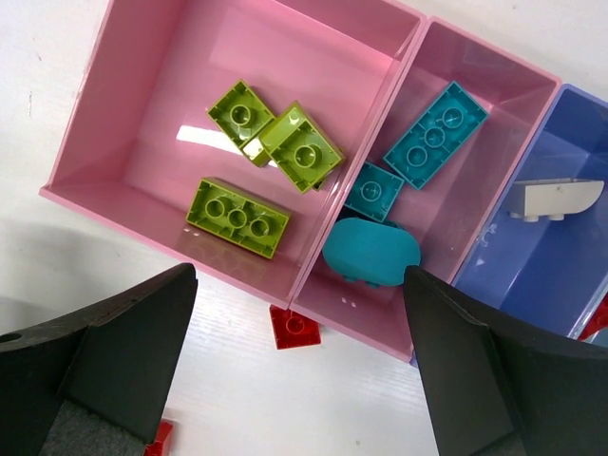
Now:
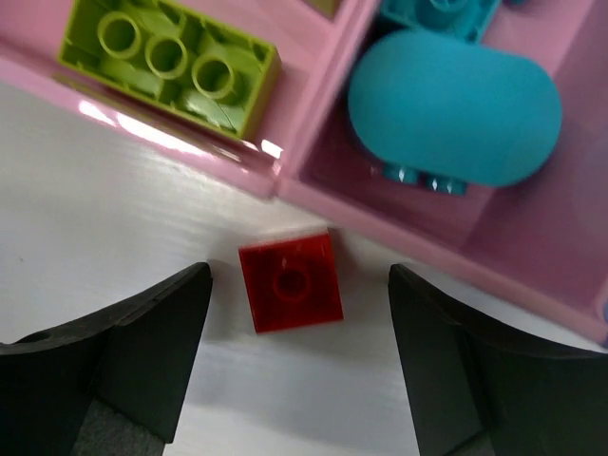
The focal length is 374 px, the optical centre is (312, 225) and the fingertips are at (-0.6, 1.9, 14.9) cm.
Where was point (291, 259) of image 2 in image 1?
[295, 314]
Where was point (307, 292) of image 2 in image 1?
[302, 330]
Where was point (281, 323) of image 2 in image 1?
[290, 344]
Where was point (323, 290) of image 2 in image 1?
[310, 329]
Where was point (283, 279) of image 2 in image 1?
[291, 323]
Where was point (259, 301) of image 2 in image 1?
[279, 333]
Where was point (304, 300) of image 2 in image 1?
[301, 334]
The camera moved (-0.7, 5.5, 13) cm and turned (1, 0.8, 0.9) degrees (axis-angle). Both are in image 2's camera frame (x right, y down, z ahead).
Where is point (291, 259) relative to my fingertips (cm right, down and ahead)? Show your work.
In image 1: (295, 314)
Lens distortion: small
Without the rotation = (295, 314) rotated by (-1, -0.8, -0.9) degrees = (291, 321)
Shift in y = 321 − 259 = 62 px
Pixels from centre = 321 − 225 = 96 px
Depth = (focal length × move down − pixels from centre × move ahead) / shift = (374 × 5.5 − 96 × 13) / 62 = (2057 − 1248) / 62 = 809 / 62 = 13.0 cm
Right of the camera = (x − centre x) × depth / focal length = (291 − 312) × 13.0 / 374 = -0.7 cm
Down from the camera = (y − centre y) × depth / focal length = (259 − 225) × 13.0 / 374 = 1.2 cm
From the fingertips = (right, down, depth) − fingertips = (-0.7, 1.2, 13.0) − (-0.6, 1.9, 14.9) = (-0.1, -0.7, -1.9) cm
Between the fingers? no
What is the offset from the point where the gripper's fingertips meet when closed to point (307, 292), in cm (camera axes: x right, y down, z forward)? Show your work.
In image 1: (302, 330)
Lens distortion: small
Without the rotation = (302, 330) rotated by (-1, -0.8, -0.9) degrees = (298, 337)
Shift in y = 337 − 292 = 45 px
Pixels from centre = 337 − 225 = 112 px
Depth = (focal length × move down − pixels from centre × move ahead) / shift = (374 × 5.5 − 112 × 13) / 45 = (2057 − 1456) / 45 = 601 / 45 = 13.4 cm
Right of the camera = (x − centre x) × depth / focal length = (307 − 312) × 13.4 / 374 = -0.2 cm
Down from the camera = (y − centre y) × depth / focal length = (292 − 225) × 13.4 / 374 = 2.4 cm
From the fingertips = (right, down, depth) − fingertips = (-0.2, 2.4, 13.4) − (-0.6, 1.9, 14.9) = (0.4, 0.5, -1.5) cm
Between the fingers? yes
